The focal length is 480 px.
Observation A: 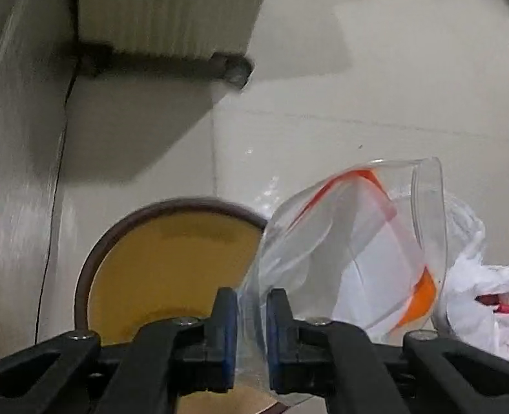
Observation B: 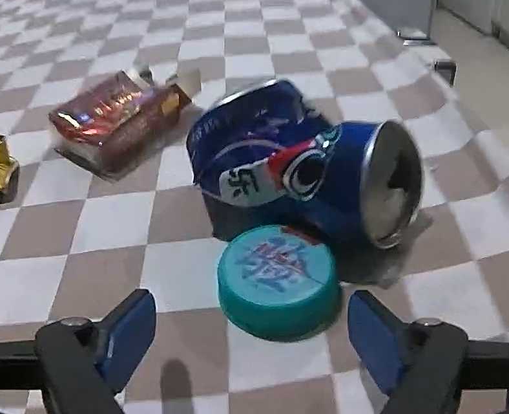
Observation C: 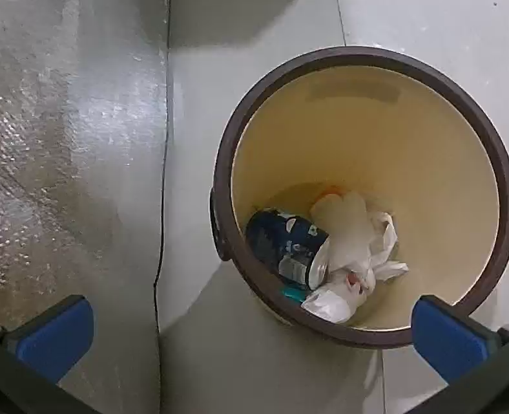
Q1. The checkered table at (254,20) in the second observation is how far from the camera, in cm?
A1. 45.5 centimeters

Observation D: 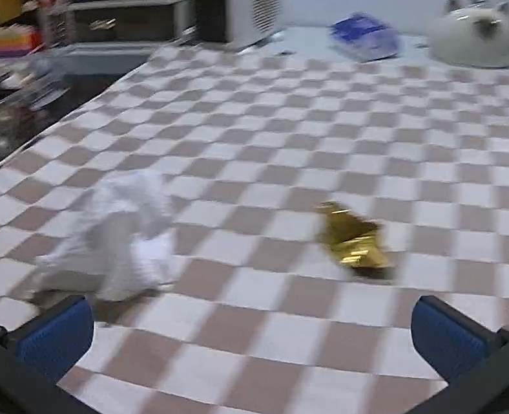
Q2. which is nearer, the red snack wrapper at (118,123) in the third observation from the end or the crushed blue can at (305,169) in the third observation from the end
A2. The crushed blue can

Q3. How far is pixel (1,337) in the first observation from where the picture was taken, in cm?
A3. 46.0 centimeters

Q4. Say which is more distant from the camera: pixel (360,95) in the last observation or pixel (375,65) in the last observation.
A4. Pixel (375,65) in the last observation

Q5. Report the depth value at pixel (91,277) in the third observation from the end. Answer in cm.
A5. 21.1 centimeters

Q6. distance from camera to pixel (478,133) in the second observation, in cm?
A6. 27.3 centimeters

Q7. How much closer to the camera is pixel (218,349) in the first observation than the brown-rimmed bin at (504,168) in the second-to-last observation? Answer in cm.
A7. 27.3 centimeters

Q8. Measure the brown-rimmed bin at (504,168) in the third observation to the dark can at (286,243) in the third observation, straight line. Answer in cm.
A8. 25.8 centimeters

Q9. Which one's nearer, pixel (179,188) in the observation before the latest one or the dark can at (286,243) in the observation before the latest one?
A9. The dark can at (286,243) in the observation before the latest one

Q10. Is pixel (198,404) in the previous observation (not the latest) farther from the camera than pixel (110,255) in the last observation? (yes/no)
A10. Yes

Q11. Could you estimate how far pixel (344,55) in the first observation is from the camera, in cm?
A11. 116.6 centimeters

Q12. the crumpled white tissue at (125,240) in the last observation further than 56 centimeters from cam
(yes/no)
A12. No

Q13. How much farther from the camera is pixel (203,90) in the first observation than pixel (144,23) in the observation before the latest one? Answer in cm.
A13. 45.7 centimeters

